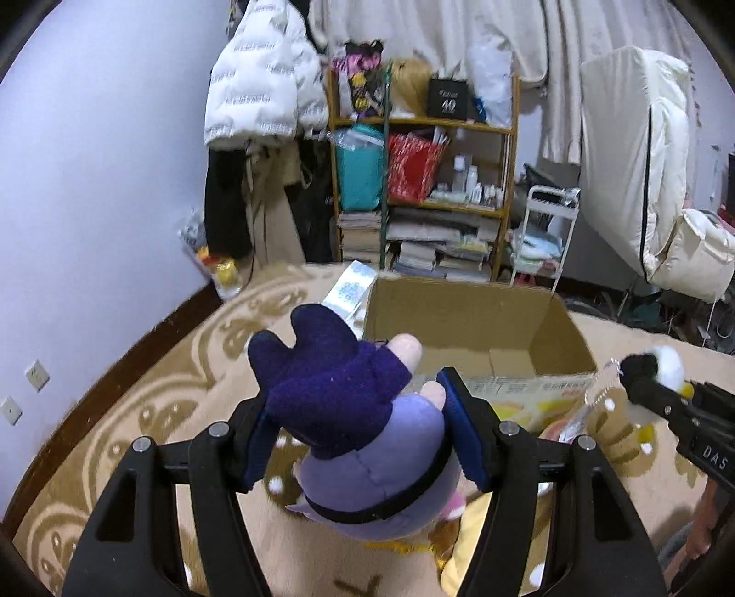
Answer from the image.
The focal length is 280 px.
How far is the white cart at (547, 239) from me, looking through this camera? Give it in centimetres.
88.7 centimeters
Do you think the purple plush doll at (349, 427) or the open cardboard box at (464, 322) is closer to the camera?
the purple plush doll
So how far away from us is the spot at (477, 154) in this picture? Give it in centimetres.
105.7 centimeters
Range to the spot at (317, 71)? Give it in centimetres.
74.6 centimeters
